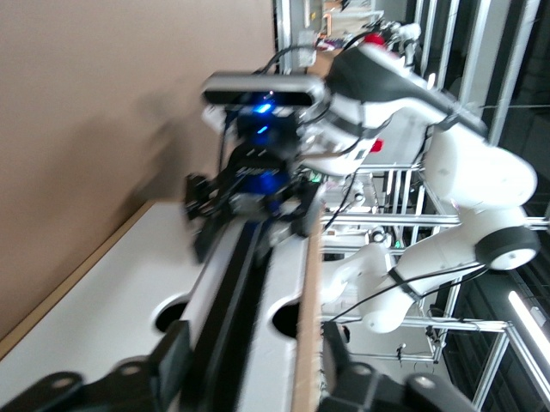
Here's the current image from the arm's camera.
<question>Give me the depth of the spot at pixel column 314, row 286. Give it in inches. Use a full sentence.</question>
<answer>Looking through the camera, the spot at pixel column 314, row 286 is about 9.7in away.</answer>
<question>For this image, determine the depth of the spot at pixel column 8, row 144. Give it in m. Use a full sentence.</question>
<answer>The depth of the spot at pixel column 8, row 144 is 0.223m.</answer>
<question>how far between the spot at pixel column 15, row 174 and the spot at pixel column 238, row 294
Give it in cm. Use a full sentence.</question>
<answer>The spot at pixel column 15, row 174 and the spot at pixel column 238, row 294 are 17.6cm apart.</answer>
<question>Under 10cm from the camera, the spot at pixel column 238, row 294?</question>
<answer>no</answer>
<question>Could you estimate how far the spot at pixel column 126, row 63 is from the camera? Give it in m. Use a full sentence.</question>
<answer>In camera coordinates, the spot at pixel column 126, row 63 has a depth of 0.350m.</answer>
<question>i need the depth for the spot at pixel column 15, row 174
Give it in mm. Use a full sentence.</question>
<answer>The depth of the spot at pixel column 15, row 174 is 229mm.</answer>
